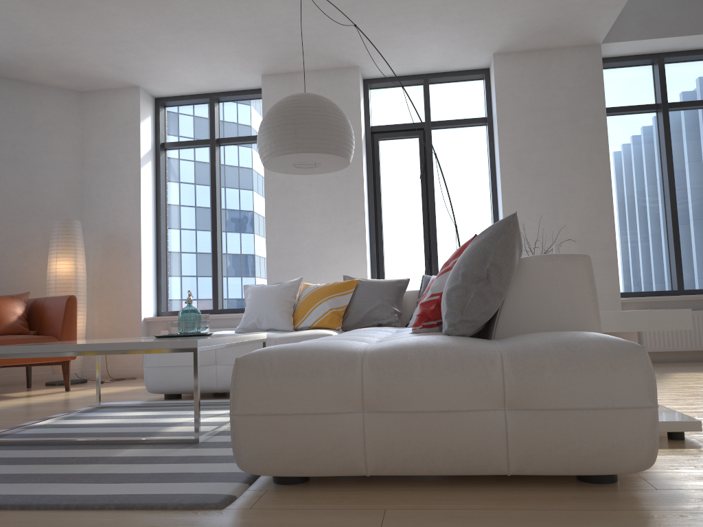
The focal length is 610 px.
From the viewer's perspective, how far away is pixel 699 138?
6.00 m

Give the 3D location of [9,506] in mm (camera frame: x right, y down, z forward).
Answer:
(-989, 703, 1764)

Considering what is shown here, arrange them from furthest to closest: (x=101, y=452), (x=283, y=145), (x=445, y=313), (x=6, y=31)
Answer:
(x=6, y=31) → (x=283, y=145) → (x=101, y=452) → (x=445, y=313)

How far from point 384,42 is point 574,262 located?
3884mm

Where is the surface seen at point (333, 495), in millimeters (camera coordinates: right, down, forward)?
(-53, 676, 1771)

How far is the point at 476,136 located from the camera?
629 cm

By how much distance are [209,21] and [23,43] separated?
5.58 feet

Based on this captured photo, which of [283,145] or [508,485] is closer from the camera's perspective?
[508,485]

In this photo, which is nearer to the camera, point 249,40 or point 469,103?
point 249,40

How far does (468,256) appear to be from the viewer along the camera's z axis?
2.18 metres

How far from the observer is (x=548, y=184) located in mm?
5701

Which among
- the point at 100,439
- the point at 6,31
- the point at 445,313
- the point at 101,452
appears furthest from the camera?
the point at 6,31

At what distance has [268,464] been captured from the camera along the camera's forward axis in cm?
183

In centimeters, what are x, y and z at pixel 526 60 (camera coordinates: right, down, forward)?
(168, -195, 582)

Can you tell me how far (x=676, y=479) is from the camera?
180 cm

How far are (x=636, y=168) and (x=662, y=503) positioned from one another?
5.15 metres

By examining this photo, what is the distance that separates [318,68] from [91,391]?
144 inches

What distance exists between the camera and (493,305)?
214cm

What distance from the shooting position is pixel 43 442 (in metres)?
2.66

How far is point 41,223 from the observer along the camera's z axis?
6067 mm

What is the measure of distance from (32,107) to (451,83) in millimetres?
4270

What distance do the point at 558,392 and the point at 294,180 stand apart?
461cm

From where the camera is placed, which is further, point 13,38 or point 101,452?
point 13,38
